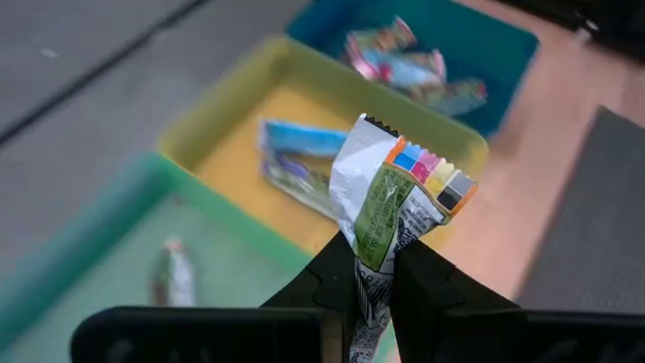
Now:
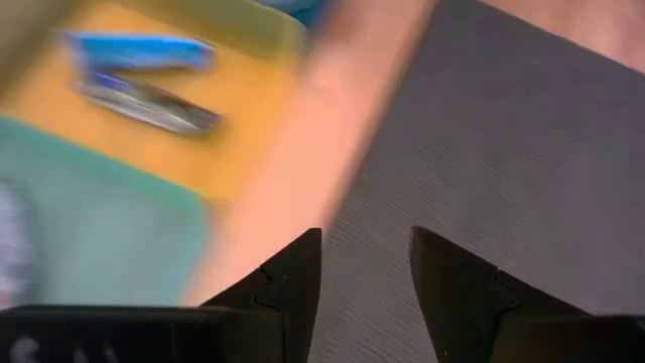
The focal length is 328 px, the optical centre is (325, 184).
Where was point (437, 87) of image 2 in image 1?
[607, 217]
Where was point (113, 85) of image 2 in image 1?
[294, 170]
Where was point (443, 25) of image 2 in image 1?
[608, 150]
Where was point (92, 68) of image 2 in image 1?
[276, 151]
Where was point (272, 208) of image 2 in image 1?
hidden
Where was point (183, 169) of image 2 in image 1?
hidden
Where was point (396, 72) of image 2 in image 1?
[560, 193]
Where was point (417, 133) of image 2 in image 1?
[589, 267]
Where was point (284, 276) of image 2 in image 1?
on the gripper
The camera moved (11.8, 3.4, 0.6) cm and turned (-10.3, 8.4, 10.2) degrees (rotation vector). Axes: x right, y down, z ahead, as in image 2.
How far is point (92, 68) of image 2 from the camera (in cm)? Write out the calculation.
Match in image 1: (276, 151)
Lens distortion: small
Corrected for the turn = (276, 151) rotated by (10.3, -8.4, -10.2) degrees = (212, 102)
Shift in x = 212 − 92 = 120 px
Pixels from centre = 212 − 325 = -113 px
Depth = (focal length × move right − pixels from centre × move ahead) ÷ shift = (328 × 11.8 − (-113) × 0.6) ÷ 120 = (3870.4 − (-67.8)) ÷ 120 = 3938.2 ÷ 120 = 32.8 cm
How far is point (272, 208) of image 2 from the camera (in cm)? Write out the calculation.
Match in image 1: hidden, so can't triangulate
Depth by eye ≈ 31.1 cm
